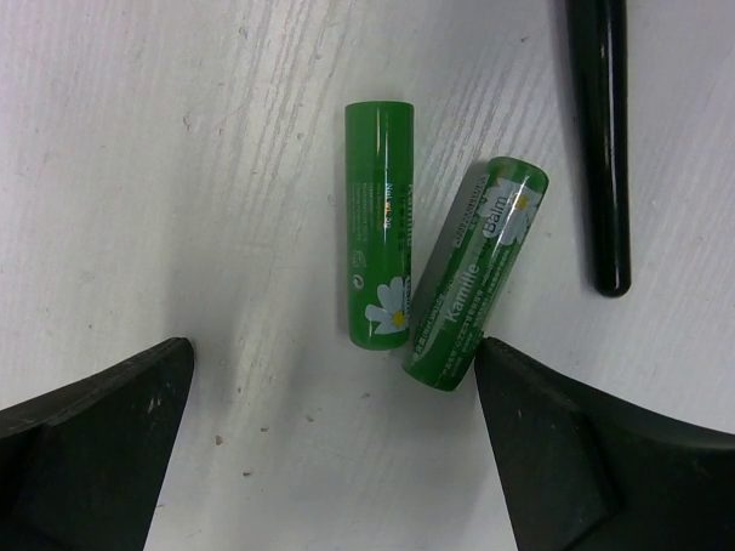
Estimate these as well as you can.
**how far from the green tube at pixel 507,197 are the gripper tips right now
Give it in centimeters.**
6.9

**Relative to the hand, does the black brush handle fall on the left or right?**
right

